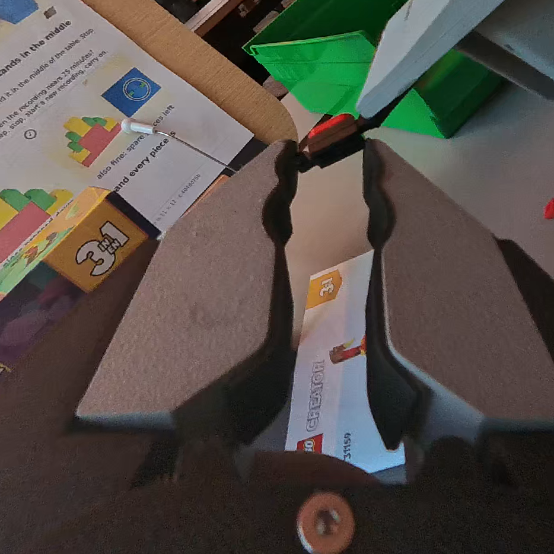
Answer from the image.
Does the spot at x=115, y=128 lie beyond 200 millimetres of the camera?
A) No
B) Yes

B)

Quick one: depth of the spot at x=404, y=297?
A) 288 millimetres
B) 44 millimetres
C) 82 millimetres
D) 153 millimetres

C)

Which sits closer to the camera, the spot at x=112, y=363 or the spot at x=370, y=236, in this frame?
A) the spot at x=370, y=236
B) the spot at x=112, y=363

B)

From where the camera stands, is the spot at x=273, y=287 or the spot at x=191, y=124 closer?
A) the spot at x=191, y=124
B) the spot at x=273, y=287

B)

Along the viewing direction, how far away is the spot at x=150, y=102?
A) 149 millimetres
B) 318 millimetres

B)

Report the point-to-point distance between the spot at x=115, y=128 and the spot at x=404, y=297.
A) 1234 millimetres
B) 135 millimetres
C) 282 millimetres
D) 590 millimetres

C)

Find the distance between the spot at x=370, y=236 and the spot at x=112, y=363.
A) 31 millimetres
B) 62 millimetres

B)

